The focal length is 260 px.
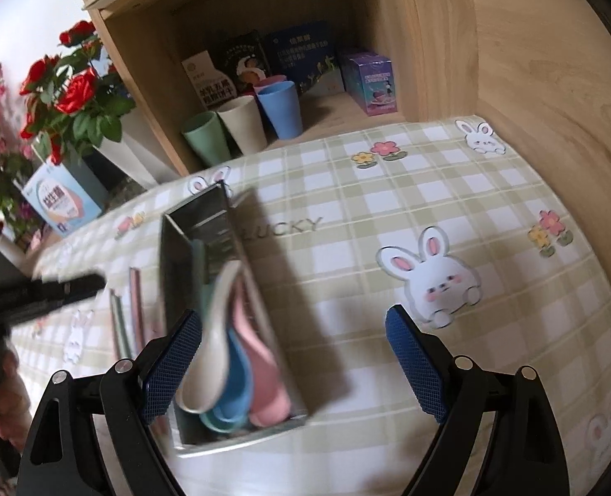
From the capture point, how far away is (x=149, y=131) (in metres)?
0.36

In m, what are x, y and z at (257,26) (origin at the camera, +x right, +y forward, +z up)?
(-0.112, 0.466, 0.568)

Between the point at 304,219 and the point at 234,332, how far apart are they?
147 millimetres

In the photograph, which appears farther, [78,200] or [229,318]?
[78,200]

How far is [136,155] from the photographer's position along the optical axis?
371mm

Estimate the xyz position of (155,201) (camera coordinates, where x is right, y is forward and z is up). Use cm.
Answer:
(-26.7, 39.8, 8.4)

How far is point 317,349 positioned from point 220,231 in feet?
0.64

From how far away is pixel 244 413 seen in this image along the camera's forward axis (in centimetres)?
14.4

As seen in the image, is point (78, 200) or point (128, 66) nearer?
point (128, 66)

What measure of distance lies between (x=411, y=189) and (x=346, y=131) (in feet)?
0.72

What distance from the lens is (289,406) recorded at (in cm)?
13.4

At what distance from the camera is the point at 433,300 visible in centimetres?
19.2

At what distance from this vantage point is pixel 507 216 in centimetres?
21.8

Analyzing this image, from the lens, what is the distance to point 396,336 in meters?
0.10

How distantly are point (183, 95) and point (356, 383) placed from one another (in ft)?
1.82

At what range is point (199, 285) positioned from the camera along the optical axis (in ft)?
0.83
